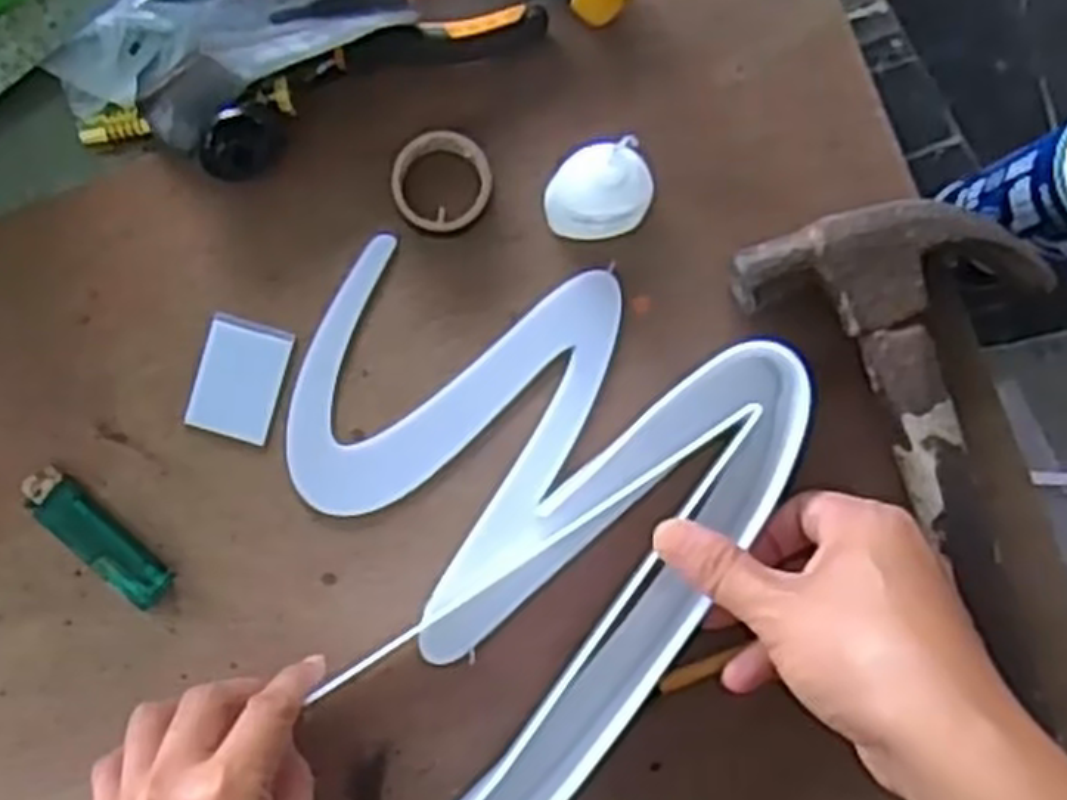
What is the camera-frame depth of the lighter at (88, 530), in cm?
51.8
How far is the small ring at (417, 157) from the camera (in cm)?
50.3
